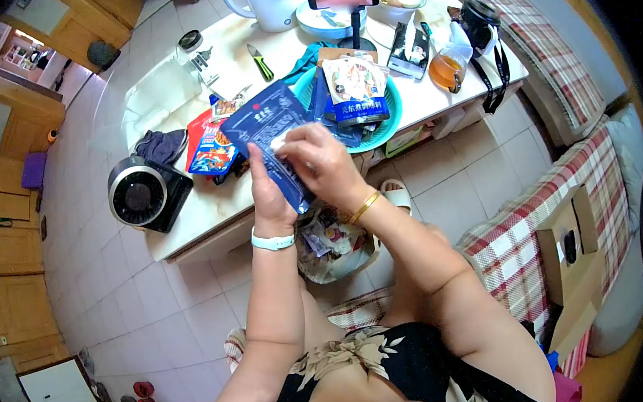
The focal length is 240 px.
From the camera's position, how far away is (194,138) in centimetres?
51.4

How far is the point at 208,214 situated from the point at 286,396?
447mm

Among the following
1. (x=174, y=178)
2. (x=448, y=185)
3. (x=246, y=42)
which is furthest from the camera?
(x=448, y=185)

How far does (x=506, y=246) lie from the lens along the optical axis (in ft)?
1.646

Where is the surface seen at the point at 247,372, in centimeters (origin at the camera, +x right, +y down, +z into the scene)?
(-9.6, 23.1, 24.5)

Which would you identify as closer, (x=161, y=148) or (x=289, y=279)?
(x=289, y=279)

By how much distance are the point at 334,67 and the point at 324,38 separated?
0.650ft

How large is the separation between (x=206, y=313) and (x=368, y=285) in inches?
29.79

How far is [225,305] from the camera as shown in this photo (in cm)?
93.0

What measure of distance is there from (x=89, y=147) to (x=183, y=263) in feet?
4.507

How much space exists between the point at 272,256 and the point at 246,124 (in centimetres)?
19.7

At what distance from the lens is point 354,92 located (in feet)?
1.438

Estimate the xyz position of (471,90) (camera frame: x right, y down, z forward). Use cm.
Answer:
(42.3, -31.6, 50.9)

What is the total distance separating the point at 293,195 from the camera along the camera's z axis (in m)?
0.353

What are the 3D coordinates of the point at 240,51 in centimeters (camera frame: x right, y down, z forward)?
(-23.7, -47.0, 59.3)

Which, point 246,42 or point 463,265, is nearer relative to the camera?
point 463,265

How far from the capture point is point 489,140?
910mm

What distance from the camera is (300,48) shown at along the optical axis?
0.563 metres

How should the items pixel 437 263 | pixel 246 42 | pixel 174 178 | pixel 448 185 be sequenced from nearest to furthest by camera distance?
pixel 437 263 < pixel 174 178 < pixel 246 42 < pixel 448 185

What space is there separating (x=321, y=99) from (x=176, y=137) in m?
0.413

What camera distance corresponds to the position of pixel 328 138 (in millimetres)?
308

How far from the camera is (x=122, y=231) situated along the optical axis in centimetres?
102.8
